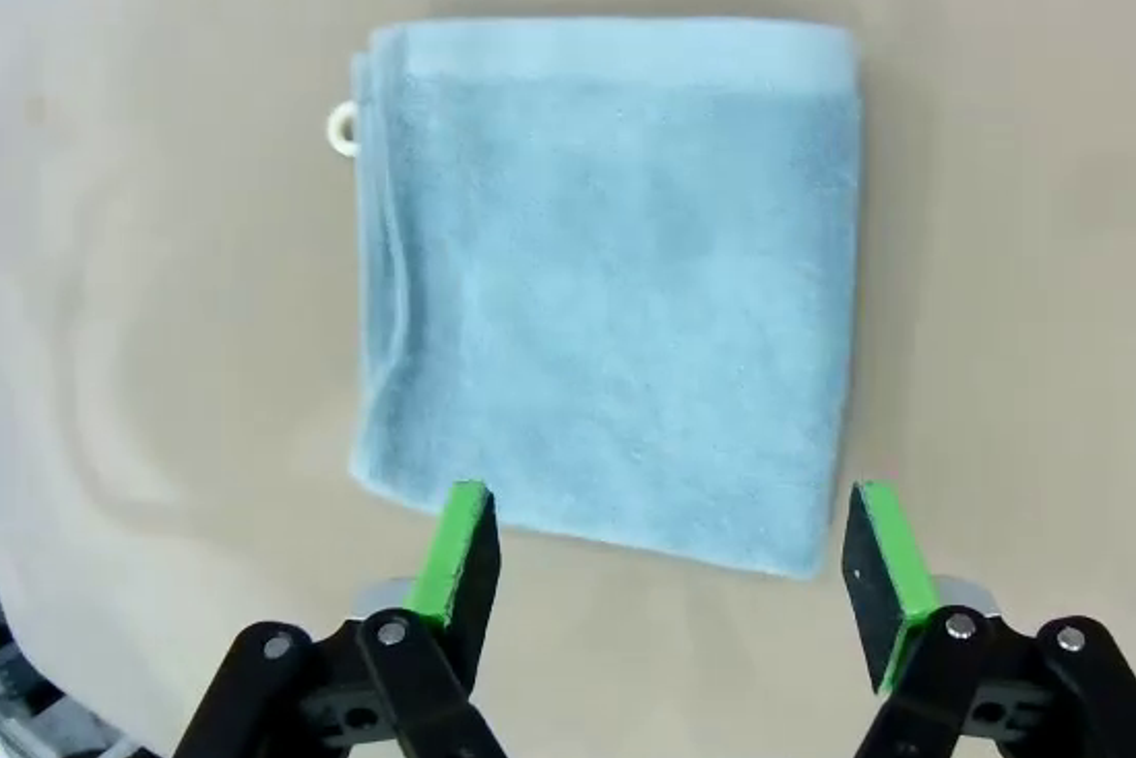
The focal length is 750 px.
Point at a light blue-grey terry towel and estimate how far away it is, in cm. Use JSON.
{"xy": [610, 277], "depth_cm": 26.1}
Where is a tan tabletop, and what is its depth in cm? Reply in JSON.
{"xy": [1085, 205], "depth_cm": 21.7}
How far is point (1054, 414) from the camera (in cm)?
23.2
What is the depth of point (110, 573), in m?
0.398
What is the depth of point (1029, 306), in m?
0.228
